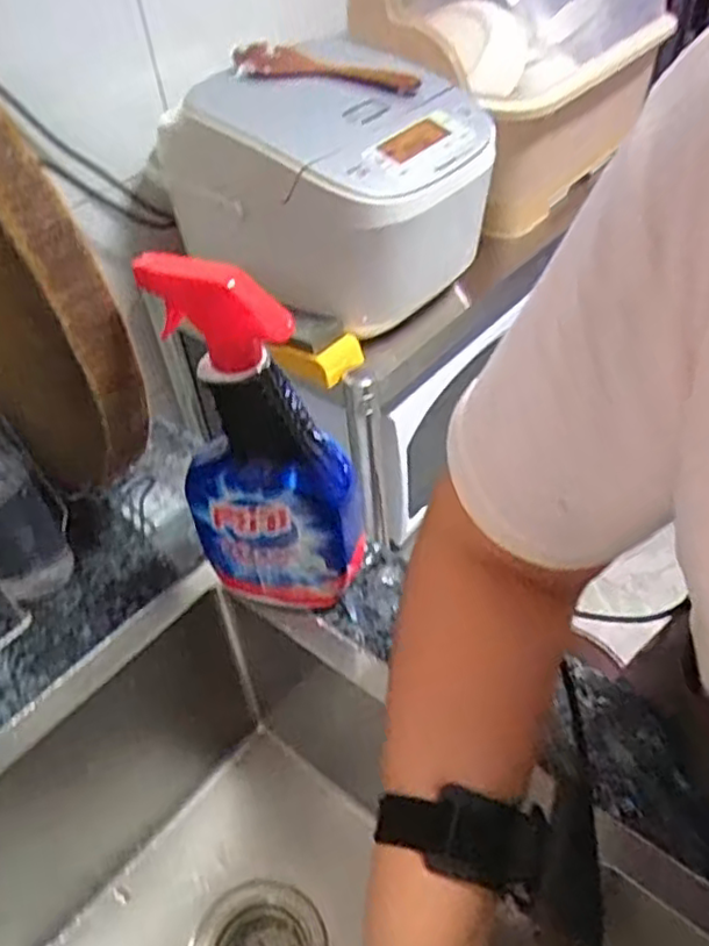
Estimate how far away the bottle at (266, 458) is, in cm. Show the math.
Endpoints: (219, 262), (300, 609)
True size ≈ 24.4 cm
Size in pixels = √((300 − 219)² + (609 − 262)²) = 356 px
Focal length ≈ 750 px
Distance = focal length × true size / size in pixels = 750 × 24.4 / 356 = 51.4 cm
